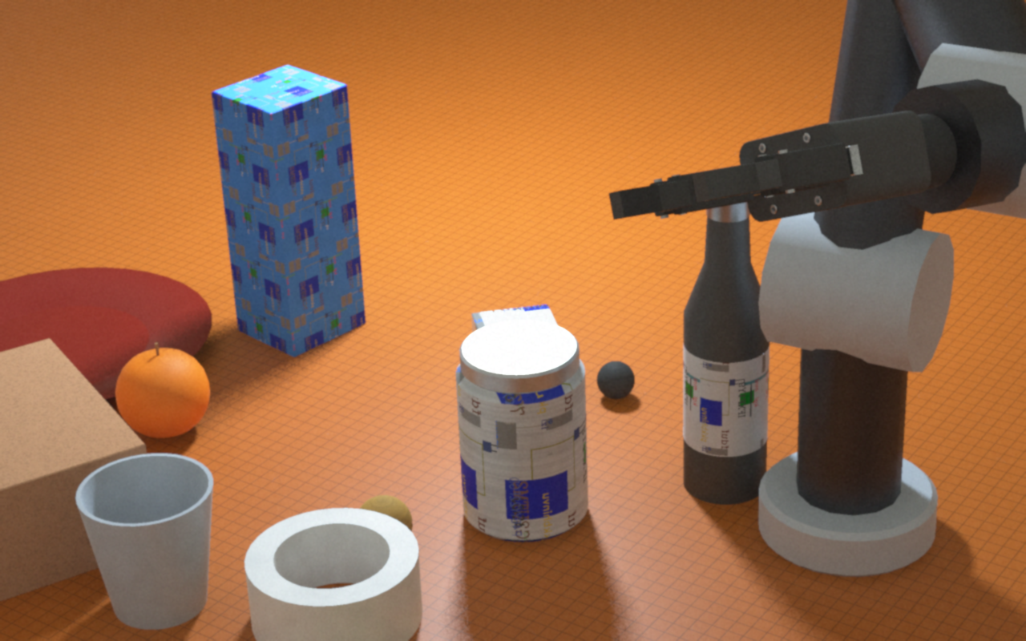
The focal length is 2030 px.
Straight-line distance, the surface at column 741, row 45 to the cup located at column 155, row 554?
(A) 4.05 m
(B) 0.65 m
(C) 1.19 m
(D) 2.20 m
(C)

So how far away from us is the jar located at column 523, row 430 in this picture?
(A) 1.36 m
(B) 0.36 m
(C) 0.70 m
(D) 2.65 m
(A)

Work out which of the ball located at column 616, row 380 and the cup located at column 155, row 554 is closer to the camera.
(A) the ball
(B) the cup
(B)

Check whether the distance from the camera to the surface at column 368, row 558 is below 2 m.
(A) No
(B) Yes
(B)

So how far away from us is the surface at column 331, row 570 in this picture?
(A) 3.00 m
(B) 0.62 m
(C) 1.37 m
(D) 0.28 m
(C)

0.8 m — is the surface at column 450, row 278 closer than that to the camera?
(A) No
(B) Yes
(A)

